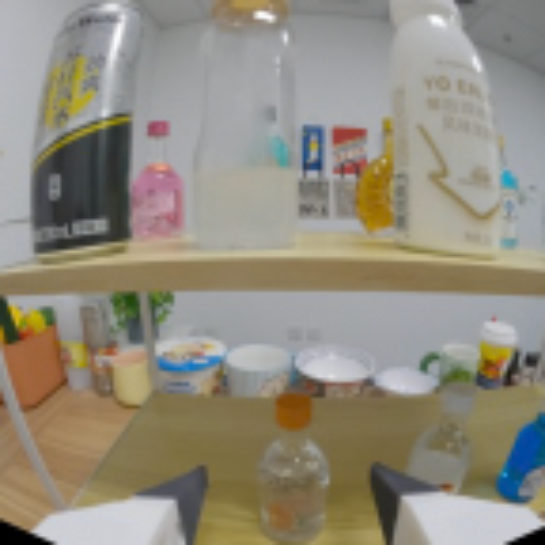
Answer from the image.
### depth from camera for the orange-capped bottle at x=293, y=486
0.139m

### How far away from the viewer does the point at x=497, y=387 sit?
0.553m

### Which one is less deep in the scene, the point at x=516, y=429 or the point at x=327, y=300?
the point at x=516, y=429

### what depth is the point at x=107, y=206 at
0.134m

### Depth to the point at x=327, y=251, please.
0.125m

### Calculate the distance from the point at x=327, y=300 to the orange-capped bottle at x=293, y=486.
1.872m

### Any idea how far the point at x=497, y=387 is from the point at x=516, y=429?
0.416m

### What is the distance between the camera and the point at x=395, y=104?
0.132m

